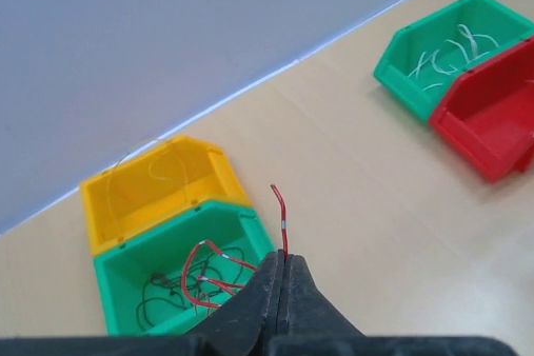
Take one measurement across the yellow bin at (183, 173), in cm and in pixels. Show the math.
Real span ~ 17.8 cm
Edge pixels: (85, 213), (229, 166)
Span in pixels = sqrt((229 - 85)**2 + (213 - 166)**2) = 151 px
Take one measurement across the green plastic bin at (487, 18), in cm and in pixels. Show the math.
Real span ~ 18.6 cm
Edge pixels: (393, 92), (501, 4)
Span in pixels = sqrt((501 - 393)**2 + (92 - 4)**2) = 139 px
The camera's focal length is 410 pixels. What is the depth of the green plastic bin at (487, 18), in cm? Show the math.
Depth = focal length * real span / span in pixels = 410 * 18.6 / 139 = 54.9 cm
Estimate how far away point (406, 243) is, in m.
0.471
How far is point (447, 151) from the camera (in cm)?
53.2
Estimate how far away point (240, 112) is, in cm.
64.0
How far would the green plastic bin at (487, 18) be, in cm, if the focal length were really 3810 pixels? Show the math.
Depth = focal length * real span / span in pixels = 3810 * 18.6 / 139 = 509.8 cm
